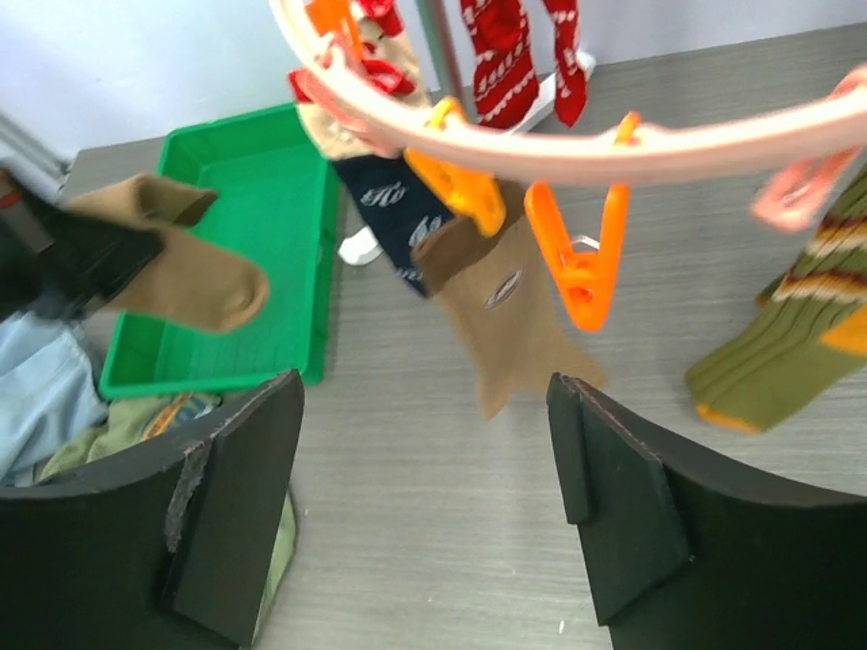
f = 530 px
Compute the lateral displacement of the tan sock located at (197, 285) from the center of the fingertips. Roughly is fine.
left 20 cm
Report the distance the tan sock located at (197, 285) lies ahead of the fingertips along the gripper's heading. Roughly is fine.
22 cm
